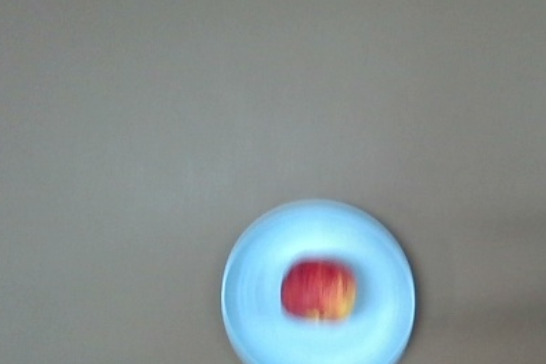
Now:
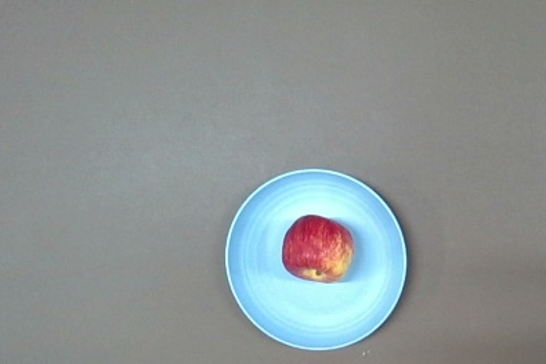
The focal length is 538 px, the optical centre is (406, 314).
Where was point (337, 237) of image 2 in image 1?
[338, 279]
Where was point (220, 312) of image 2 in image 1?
[222, 359]
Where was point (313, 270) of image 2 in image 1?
[315, 311]
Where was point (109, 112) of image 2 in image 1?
[84, 161]
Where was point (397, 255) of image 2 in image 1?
[403, 286]
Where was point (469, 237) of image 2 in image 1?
[479, 257]
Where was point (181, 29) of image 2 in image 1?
[150, 64]
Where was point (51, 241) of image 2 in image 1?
[38, 301]
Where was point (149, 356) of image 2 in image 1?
out of view
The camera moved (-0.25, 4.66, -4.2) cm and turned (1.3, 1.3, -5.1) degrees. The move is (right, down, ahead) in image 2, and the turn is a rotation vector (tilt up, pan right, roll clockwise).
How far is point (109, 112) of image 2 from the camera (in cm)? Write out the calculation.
Same point in image 1: (84, 161)
Lens distortion: small
Corrected for the turn = (84, 161) rotated by (-1.3, -1.3, 5.1) degrees = (84, 143)
Disparity in y = 143 - 112 = 31 px
Pixels from centre = 143 - 314 = -171 px
Depth = (focal length * move down - pixels from centre * move ahead) / disparity = (538 * 4.66 - (-171) * (-4.2)) / 31 = (2507.08 - 718.2) / 31 = 1788.88 / 31 = 57.7 cm
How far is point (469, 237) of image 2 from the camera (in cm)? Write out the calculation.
Same point in image 1: (479, 257)
Lens distortion: small
Corrected for the turn = (479, 257) rotated by (-1.3, -1.3, 5.1) degrees = (471, 276)
Disparity in y = 276 - 237 = 39 px
Pixels from centre = 276 - 314 = -38 px
Depth = (focal length * move down - pixels from centre * move ahead) / disparity = (538 * 4.66 - (-38) * (-4.2)) / 39 = (2507.08 - 159.6) / 39 = 2347.48 / 39 = 60.2 cm
